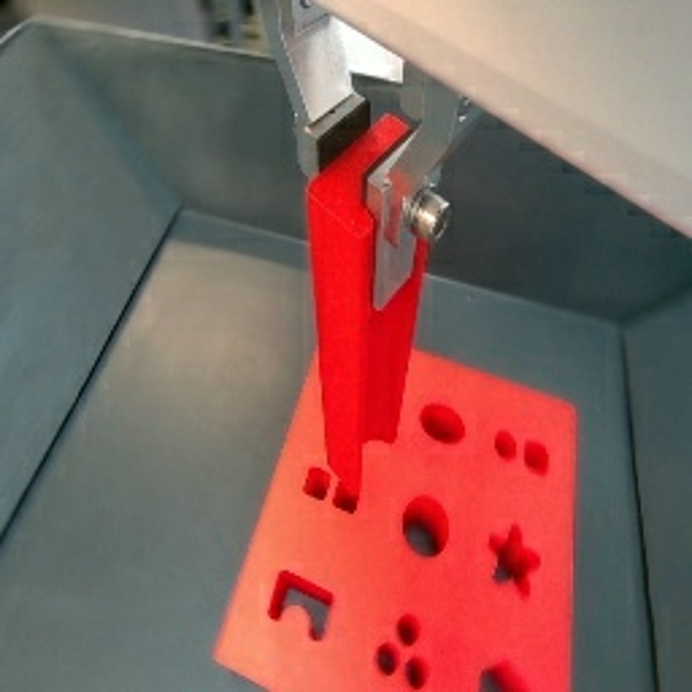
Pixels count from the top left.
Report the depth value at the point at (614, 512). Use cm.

Depth: 37.1 cm.

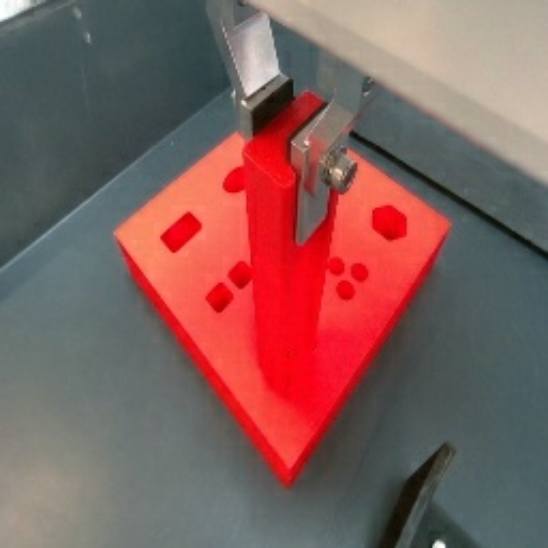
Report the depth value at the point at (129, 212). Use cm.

Depth: 39.5 cm.

